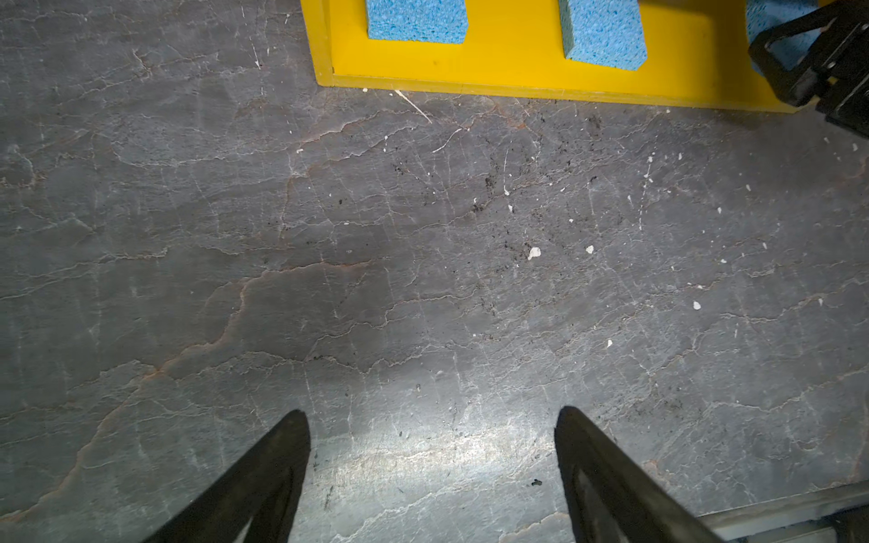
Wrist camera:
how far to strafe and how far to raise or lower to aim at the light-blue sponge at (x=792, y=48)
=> 279 millimetres to the right, 119 millimetres up
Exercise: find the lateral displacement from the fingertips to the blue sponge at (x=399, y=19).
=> 25 millimetres to the left
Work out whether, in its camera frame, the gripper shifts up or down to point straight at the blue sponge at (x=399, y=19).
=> up
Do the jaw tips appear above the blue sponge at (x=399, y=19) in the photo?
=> no
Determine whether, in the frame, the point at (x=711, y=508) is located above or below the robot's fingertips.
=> below
